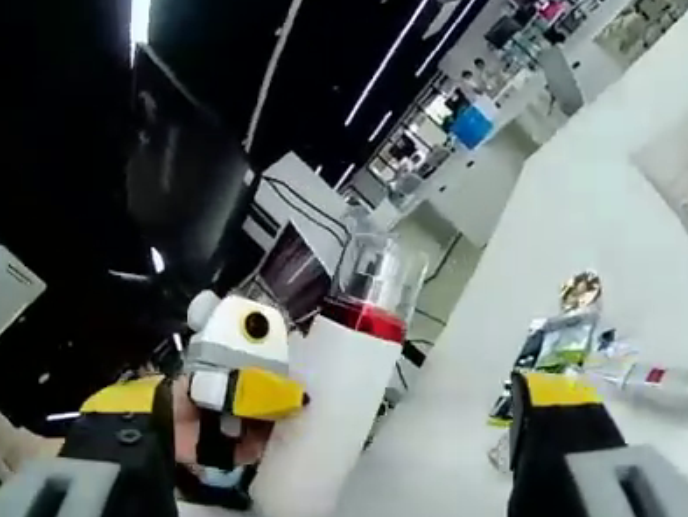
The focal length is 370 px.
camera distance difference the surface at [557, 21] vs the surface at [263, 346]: 3.25 metres.
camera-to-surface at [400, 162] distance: 5.68 metres.
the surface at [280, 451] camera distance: 0.17 metres.
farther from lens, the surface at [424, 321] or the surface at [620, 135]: The surface at [424, 321].
